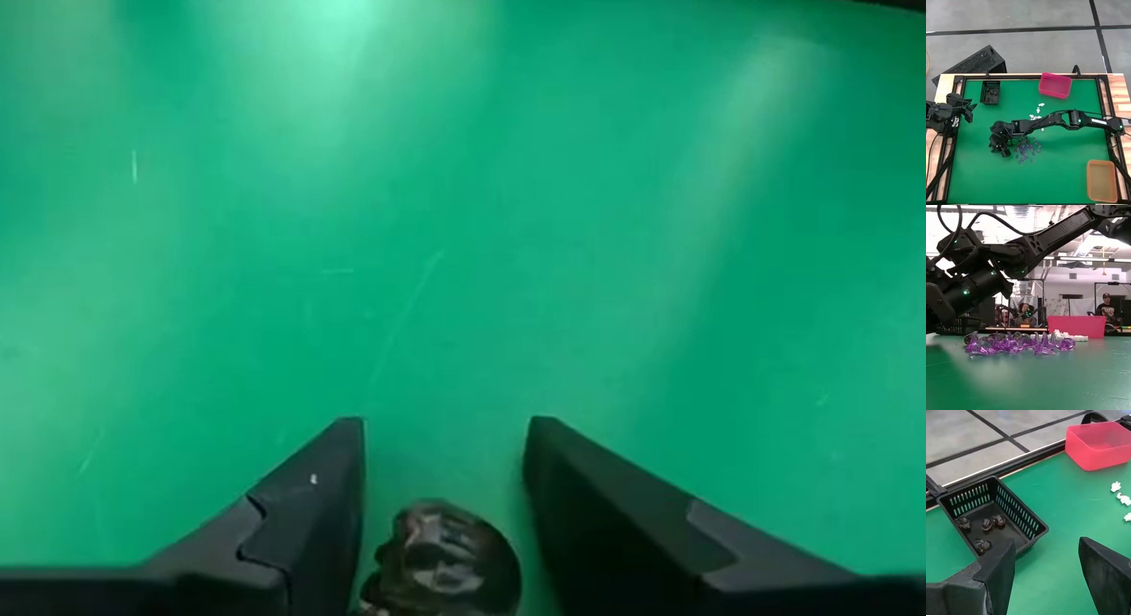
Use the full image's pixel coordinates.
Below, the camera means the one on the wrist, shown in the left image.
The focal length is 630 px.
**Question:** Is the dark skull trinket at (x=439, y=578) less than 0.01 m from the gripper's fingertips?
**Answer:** Nope.

